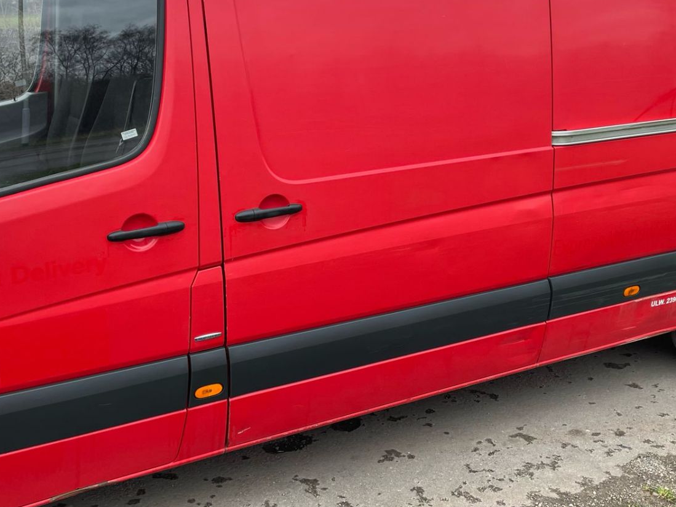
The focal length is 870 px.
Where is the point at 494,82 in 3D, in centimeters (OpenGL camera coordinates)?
(65, 71, -355)

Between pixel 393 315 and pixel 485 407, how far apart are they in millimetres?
1213

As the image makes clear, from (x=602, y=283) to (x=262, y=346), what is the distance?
1.77 meters

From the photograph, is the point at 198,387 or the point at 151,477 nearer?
the point at 198,387

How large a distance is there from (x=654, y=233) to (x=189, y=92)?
96.3 inches

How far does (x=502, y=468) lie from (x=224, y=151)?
1.94 metres

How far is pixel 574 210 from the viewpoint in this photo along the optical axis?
390 cm

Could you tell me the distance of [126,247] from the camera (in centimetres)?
291

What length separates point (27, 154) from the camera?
275 centimetres

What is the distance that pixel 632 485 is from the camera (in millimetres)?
3716

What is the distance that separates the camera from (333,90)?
10.5 ft

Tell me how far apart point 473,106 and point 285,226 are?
0.96 meters

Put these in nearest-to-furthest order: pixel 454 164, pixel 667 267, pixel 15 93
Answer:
pixel 15 93
pixel 454 164
pixel 667 267

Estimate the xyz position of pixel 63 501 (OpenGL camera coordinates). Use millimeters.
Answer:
(-1166, -1051, -3709)

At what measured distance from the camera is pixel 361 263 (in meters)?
3.38

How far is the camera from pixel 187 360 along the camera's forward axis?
313 centimetres

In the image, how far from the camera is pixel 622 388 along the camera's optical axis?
474cm

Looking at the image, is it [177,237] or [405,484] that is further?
[405,484]

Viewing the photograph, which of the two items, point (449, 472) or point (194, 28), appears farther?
point (449, 472)

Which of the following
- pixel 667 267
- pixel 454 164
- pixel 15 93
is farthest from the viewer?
pixel 667 267

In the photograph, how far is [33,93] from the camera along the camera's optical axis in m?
2.74

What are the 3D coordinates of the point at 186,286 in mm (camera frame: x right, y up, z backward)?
(-531, -115, -3042)

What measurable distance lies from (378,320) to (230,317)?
0.66 metres
